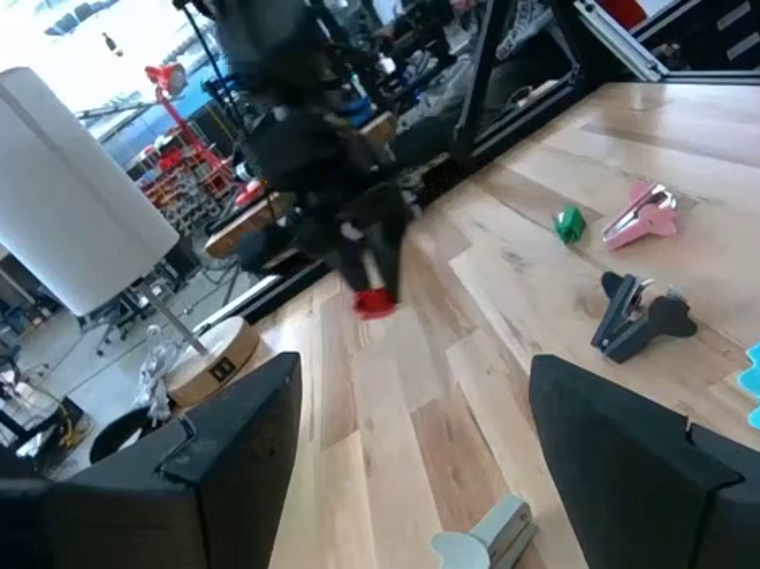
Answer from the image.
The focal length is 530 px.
> how far r the fingers from the pink staple remover
A rough figure will do.
34 centimeters in a straight line.
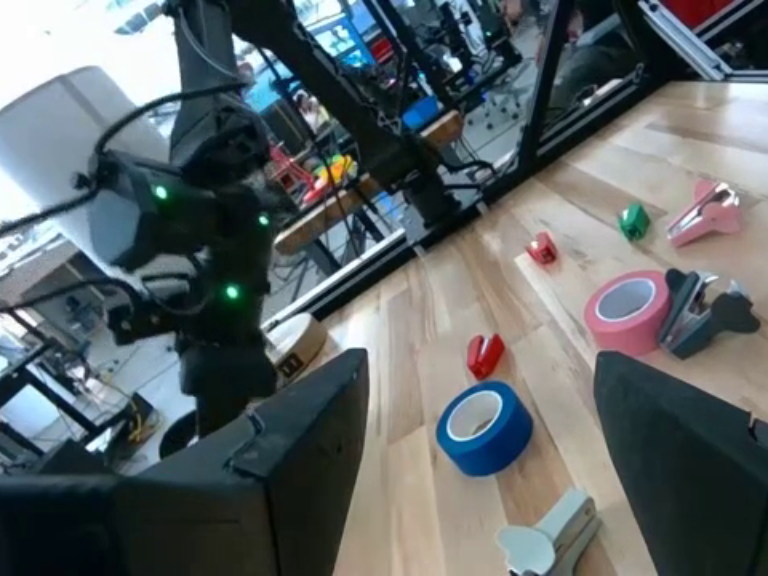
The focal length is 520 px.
> how far r the fingers from the pink staple remover
A rough figure will do.
34 centimeters in a straight line.
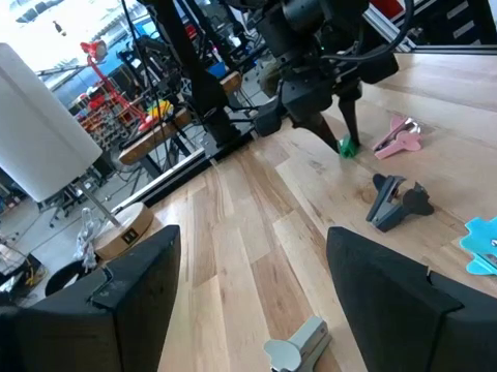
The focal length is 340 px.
> how far r the fingers from the pink staple remover
A rough figure will do.
34 centimeters in a straight line.
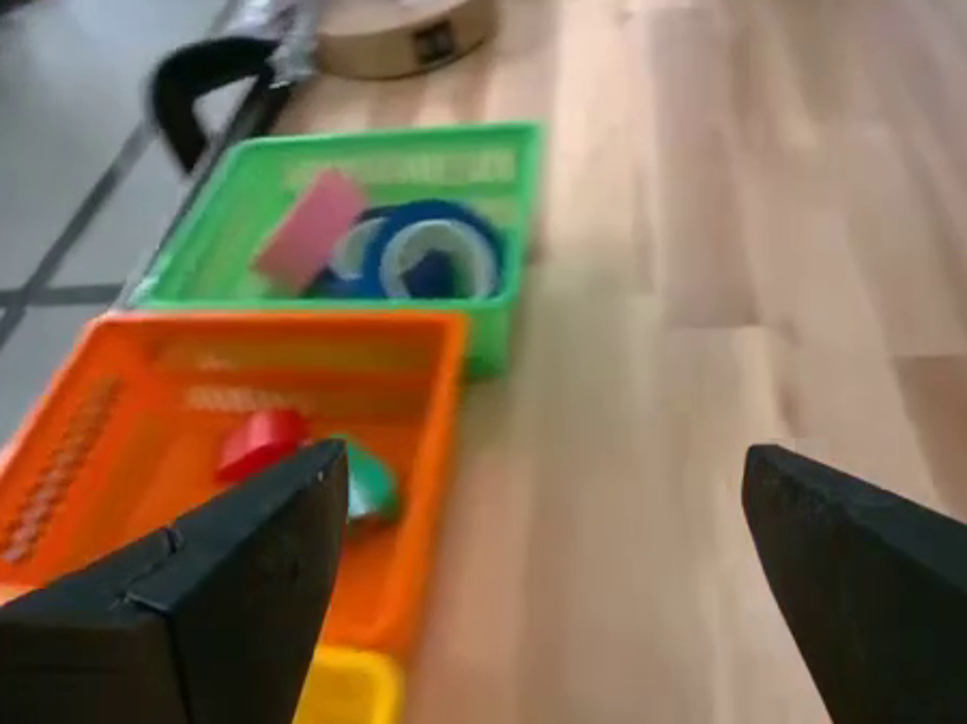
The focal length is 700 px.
> how far r the fingers from the green plastic basket at (469, 164)
A rough figure will do.
24 centimeters in a straight line.
